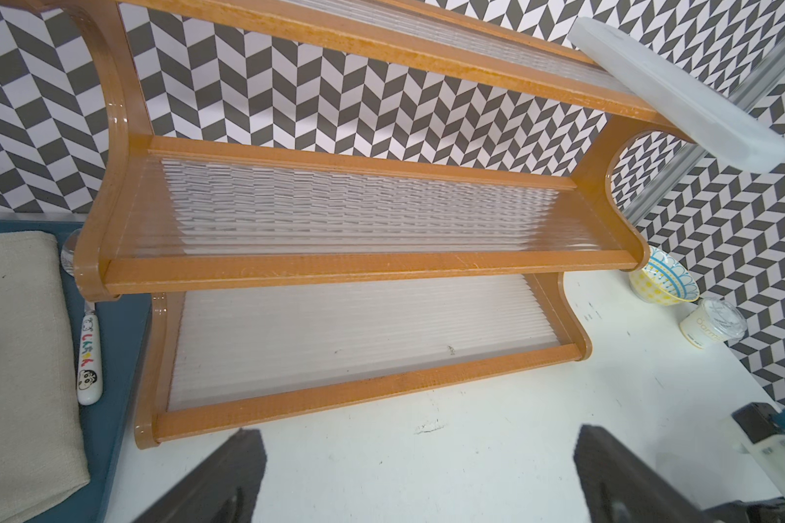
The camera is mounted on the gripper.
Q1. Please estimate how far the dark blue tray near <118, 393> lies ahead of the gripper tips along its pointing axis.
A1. ~0.140 m.

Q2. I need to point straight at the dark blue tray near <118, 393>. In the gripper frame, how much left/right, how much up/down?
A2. Left by 0.249 m, then down by 0.145 m.

